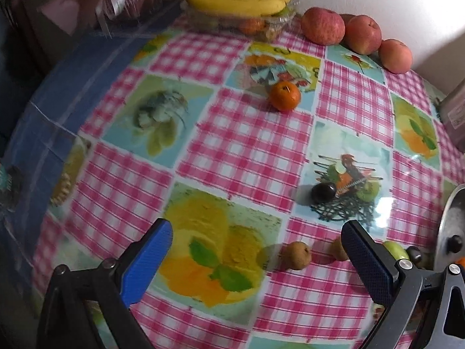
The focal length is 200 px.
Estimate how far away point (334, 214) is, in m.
0.197
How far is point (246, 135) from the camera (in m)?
0.223
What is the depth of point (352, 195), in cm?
20.6
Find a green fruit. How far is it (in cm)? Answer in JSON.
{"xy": [394, 247], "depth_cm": 15.6}
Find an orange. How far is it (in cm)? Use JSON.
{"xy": [285, 95], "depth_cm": 21.6}
